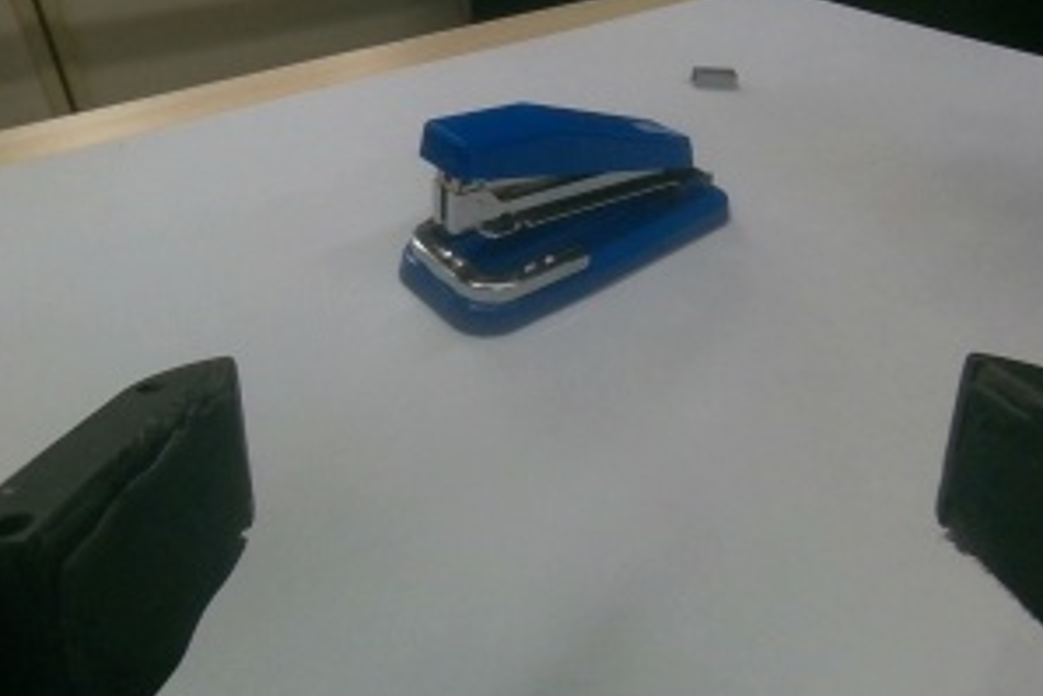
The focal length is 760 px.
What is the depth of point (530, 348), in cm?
24.9
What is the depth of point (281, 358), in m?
0.242
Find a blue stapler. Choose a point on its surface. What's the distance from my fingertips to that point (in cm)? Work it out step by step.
Where the fingertips would meet: at (579, 390), depth ≈ 11.4 cm
Blue stapler: at (572, 190), depth ≈ 27.2 cm
Forward = object depth - fingertip depth = 27.2 - 11.4 = 15.8 cm
Right of the fingertips ≈ 1.1 cm
Down from the fingertips ≈ -6.1 cm
Straight-line distance = sqrt(forward^2 + right^2 + down^2) = sqrt(15.8^2 + 1.1^2 + (-6.1)^2) = 17.0 cm
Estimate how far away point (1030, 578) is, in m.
0.078
